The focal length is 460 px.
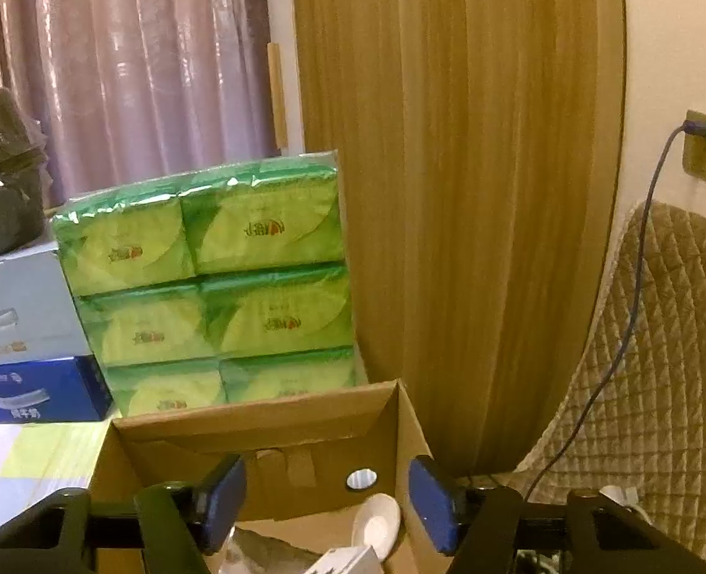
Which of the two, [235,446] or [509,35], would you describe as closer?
[235,446]

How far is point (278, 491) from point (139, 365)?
0.657ft

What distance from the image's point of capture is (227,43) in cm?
118.6

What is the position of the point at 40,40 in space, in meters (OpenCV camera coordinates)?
(-0.922, -0.804, 1.046)

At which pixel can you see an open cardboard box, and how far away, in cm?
(266, 421), 31.0 cm

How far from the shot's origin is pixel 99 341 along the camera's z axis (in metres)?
0.42

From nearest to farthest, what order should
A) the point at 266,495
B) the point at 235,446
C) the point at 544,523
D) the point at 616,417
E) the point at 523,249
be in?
the point at 544,523 → the point at 235,446 → the point at 266,495 → the point at 616,417 → the point at 523,249

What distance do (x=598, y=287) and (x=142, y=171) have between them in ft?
4.20

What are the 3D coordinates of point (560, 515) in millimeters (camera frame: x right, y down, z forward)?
(43, 44, 79)

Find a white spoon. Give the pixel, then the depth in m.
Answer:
[376, 523], 0.339 m

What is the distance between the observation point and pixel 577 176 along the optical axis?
2.194 ft

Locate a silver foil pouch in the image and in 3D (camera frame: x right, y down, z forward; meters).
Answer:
[266,558], at (-0.059, 0.186, 0.280)

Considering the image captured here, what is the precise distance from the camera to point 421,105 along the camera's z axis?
0.58 meters

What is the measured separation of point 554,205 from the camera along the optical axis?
2.247 feet

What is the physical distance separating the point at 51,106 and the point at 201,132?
499 millimetres

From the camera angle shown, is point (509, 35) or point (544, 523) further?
point (509, 35)

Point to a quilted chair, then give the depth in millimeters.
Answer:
(701, 384), 456 millimeters

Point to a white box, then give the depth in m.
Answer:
[338, 573], 0.267 m

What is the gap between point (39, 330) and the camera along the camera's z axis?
0.42 metres

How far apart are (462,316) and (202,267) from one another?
0.46 meters

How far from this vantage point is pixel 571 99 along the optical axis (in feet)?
2.01

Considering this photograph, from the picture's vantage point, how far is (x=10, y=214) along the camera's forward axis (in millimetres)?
389
